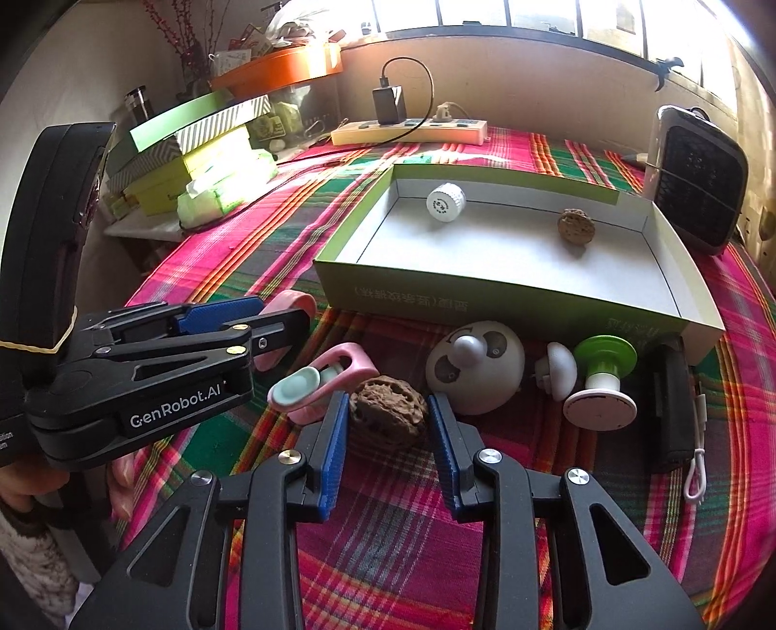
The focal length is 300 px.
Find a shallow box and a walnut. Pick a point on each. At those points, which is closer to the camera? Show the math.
Shallow box: pixel (502, 263), depth ≈ 18.2 cm
Walnut: pixel (389, 412), depth ≈ 10.4 cm
Comparison: 10.4 < 18.2
Closer: walnut
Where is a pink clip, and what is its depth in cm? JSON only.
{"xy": [305, 412], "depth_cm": 12.3}
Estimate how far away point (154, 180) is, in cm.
36.5
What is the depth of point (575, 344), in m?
0.132
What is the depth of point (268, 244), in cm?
24.7
